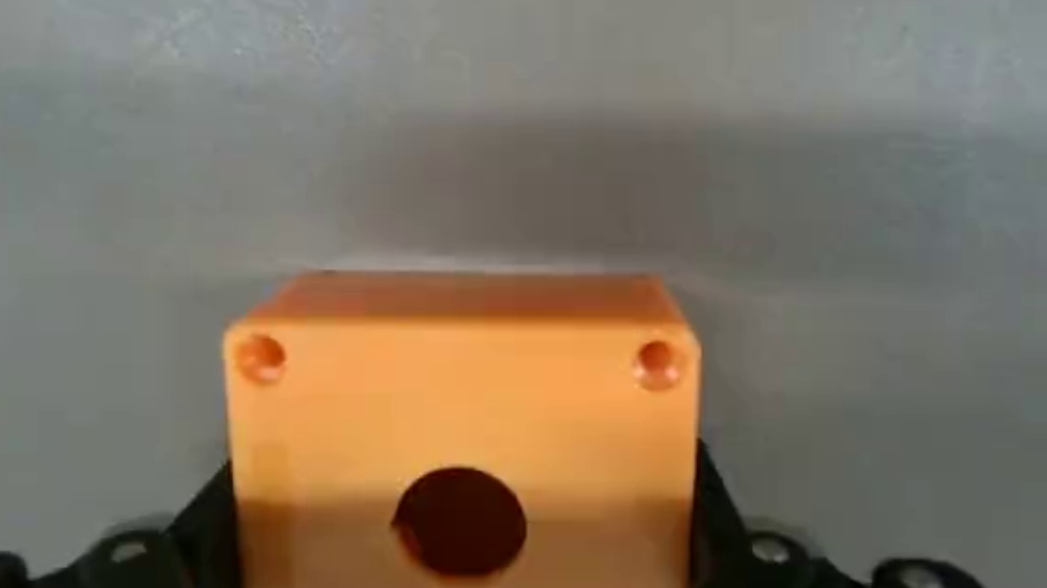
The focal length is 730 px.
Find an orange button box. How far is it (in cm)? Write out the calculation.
Location: (550, 414)
Endpoints: (231, 464), (693, 464)
Apparent size = 693 - 231 = 462 px
Physical size ~ 7.3 cm
Depth = focal length * physical size / apparent size = 730 * 7.3 / 462 = 11.5 cm
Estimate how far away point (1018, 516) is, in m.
0.150
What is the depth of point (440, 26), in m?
0.137
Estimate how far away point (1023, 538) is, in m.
0.151
